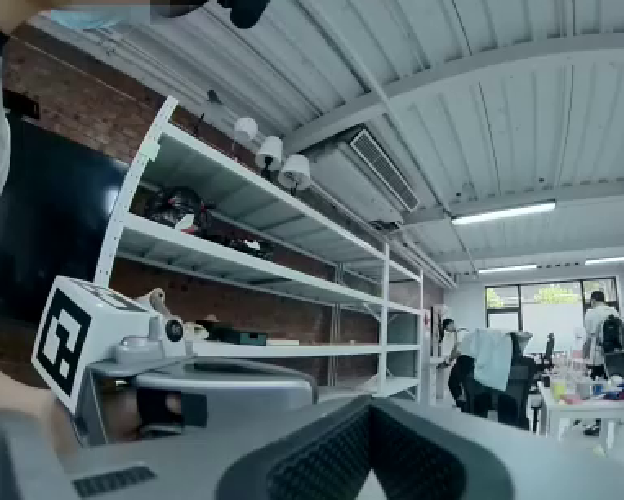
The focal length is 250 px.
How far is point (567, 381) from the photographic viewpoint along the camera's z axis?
744 mm

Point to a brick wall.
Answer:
(64, 90)

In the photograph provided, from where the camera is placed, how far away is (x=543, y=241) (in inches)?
123.79

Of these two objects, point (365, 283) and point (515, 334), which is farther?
point (365, 283)

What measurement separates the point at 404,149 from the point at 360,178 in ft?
1.779

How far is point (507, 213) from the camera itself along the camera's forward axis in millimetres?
2170

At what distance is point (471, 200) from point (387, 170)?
4.631 feet

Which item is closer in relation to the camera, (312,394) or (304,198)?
(312,394)

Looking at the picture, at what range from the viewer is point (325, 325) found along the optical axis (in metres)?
2.448

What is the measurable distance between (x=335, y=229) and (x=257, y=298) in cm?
81.1

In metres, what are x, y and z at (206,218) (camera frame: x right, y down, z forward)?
(-0.496, -0.153, 1.180)

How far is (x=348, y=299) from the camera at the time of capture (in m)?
2.089

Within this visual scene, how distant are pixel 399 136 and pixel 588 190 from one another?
2.349m

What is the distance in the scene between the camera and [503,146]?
182.7 centimetres

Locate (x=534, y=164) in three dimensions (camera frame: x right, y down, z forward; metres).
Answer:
(2.222, -0.991, 1.857)

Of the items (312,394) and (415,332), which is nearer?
(312,394)

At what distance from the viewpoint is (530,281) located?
13.528 ft

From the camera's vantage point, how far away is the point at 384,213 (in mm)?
2845

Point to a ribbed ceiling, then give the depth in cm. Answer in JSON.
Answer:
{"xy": [556, 108], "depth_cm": 125.9}
